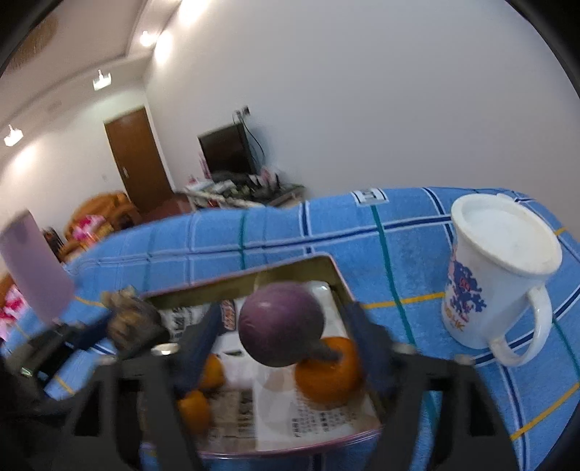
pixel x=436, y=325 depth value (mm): 148
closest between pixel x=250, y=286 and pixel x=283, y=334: pixel x=283, y=334
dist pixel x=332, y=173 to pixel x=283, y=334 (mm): 1312
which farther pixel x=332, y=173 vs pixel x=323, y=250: pixel x=332, y=173
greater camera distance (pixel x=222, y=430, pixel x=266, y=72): pixel x=266, y=72
